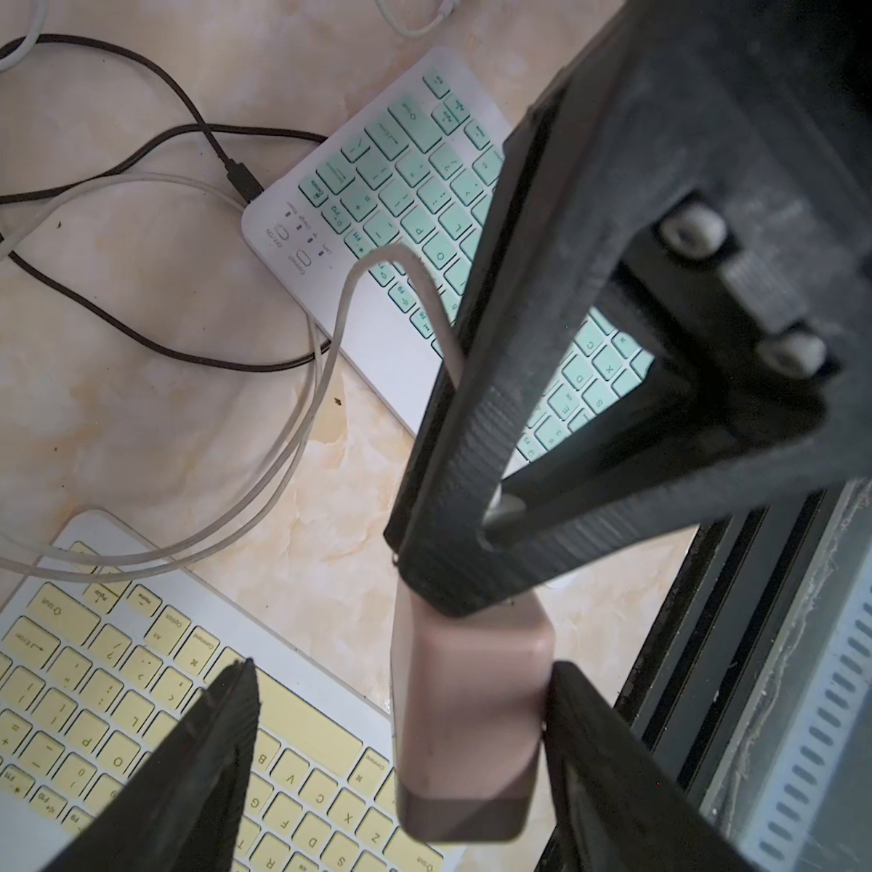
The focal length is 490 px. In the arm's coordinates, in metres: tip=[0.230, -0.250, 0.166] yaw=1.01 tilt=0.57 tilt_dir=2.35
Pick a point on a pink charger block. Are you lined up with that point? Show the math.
Pink charger block: at (468, 725)
Going straight down, the gripper lands at: (394, 694)
Error right in the picture ~ 0.011 m
Error up in the picture ~ -0.001 m
Picture right, in the arm's axes = (cos(yaw), sin(yaw)) = (cos(1.01), sin(1.01)) = (0.532, 0.847)
Picture up, in the arm's axes = (-sin(yaw), cos(yaw)) = (-0.847, 0.532)
Move = error right * picture right + error up * picture up = 0.011 * (0.532, 0.847) + (-0.001) * (-0.847, 0.532) = (0.007, 0.009) m
Target = tip + move = (0.230, -0.250) + (0.007, 0.009) = (0.237, -0.241) m
Length of the move = sqrt(0.007**2 + 0.009**2) = 0.011 m
Lined up (within 0.02 m)? 0.011 < 0.02, so yes
